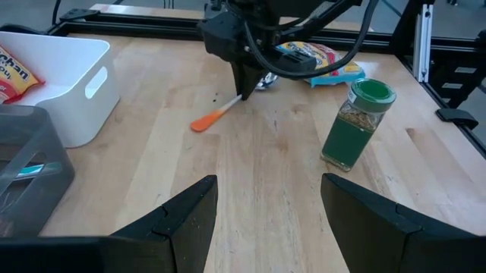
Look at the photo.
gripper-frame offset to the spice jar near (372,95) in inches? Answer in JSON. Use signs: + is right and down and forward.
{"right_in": 4.7, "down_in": -0.5, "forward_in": 6.0}
